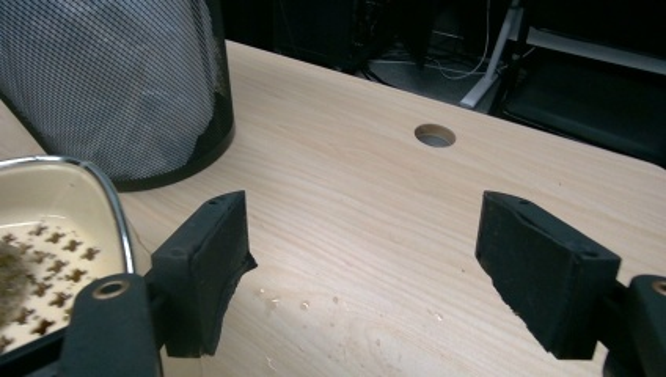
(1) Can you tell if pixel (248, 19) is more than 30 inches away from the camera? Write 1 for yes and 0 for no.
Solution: 1
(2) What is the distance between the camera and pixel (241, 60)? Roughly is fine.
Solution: 22 inches.
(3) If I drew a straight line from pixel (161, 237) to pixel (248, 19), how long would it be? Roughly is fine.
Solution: 68 inches.
